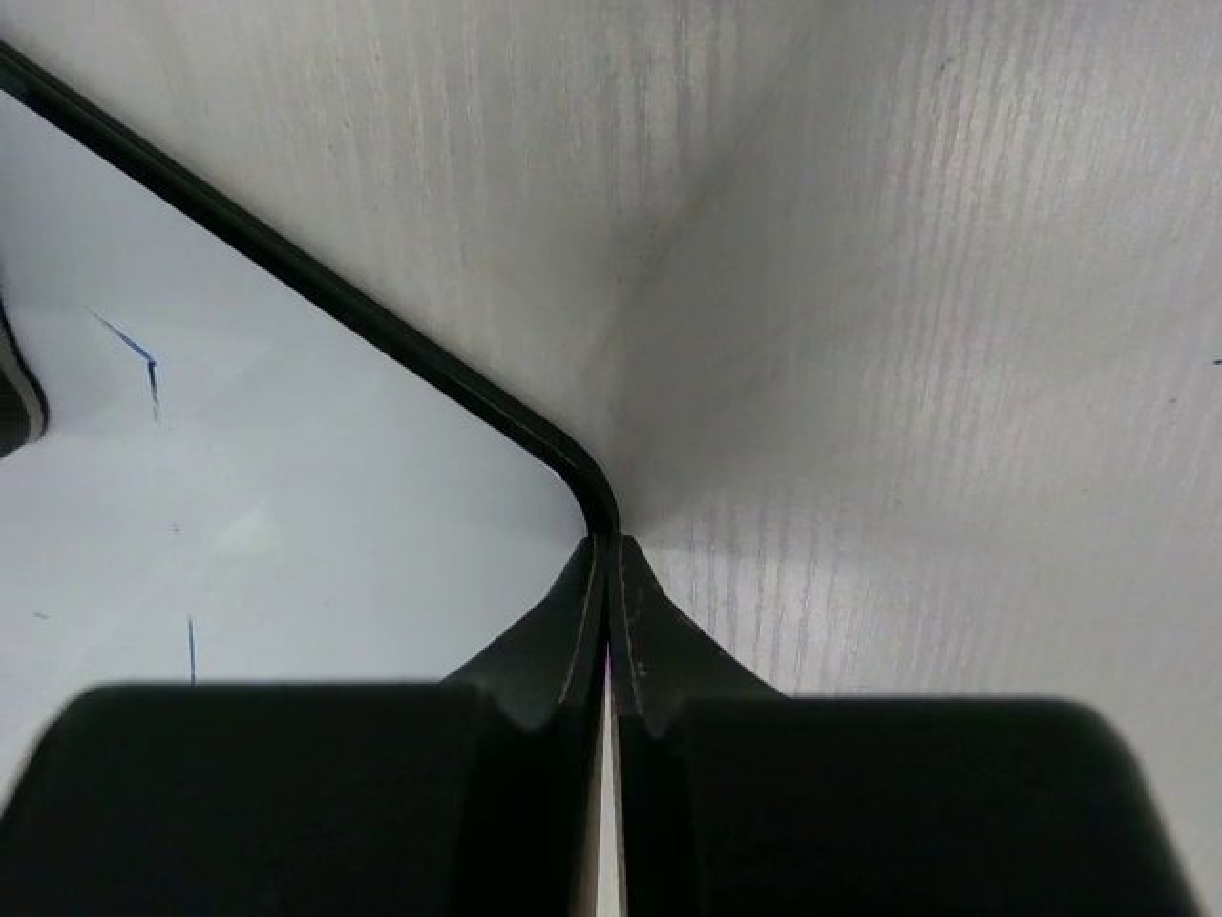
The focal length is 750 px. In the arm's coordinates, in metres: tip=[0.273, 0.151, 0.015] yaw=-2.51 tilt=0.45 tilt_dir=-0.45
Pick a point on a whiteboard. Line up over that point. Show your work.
Whiteboard: at (289, 497)
Spot straight below the gripper: (613, 537)
Gap right in the picture ~ -0.075 m
Gap up in the picture ~ 0.001 m
Picture right, in the arm's axes = (cos(yaw), sin(yaw)) = (cos(-2.51), sin(-2.51)) = (-0.807, -0.590)
Picture up, in the arm's axes = (-sin(yaw), cos(yaw)) = (0.590, -0.807)
Move = gap right * picture right + gap up * picture up = -0.075 * (-0.807, -0.590) + 0.001 * (0.590, -0.807) = (0.061, 0.043) m
New position = tip + move = (0.273, 0.151) + (0.061, 0.043) = (0.334, 0.194) m
Length of the move = sqrt(0.061**2 + 0.043**2) = 0.075 m
Lined up already (within 0.02 m)? 0.075 >= 0.02, so no
